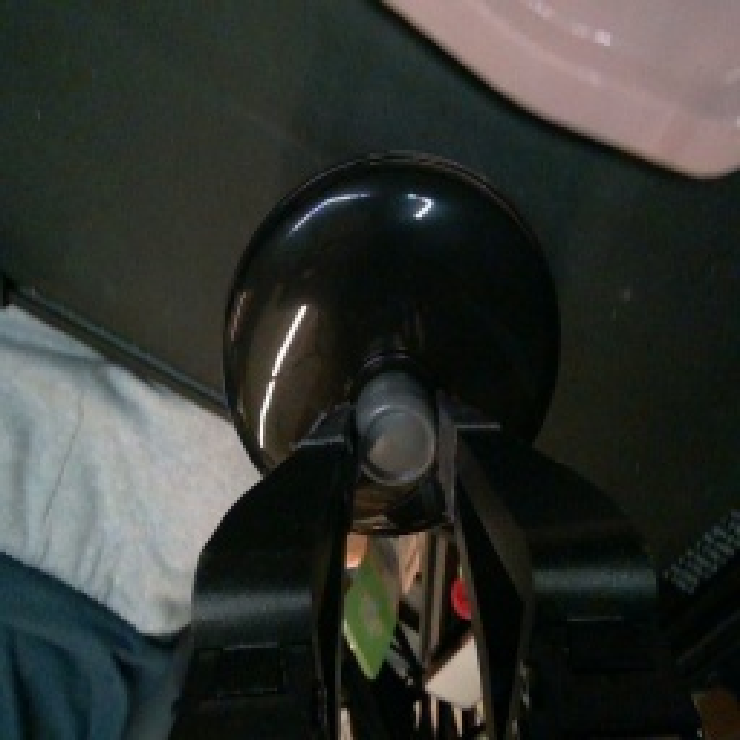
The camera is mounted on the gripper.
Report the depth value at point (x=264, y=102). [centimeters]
About 18.1 centimeters.
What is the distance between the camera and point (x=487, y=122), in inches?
The depth is 6.8 inches.
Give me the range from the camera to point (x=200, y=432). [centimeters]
About 27.0 centimeters from the camera.
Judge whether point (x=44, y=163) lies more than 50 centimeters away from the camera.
No
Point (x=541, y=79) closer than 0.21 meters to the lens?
Yes
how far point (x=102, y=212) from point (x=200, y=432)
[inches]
Straight line: 4.1 inches.
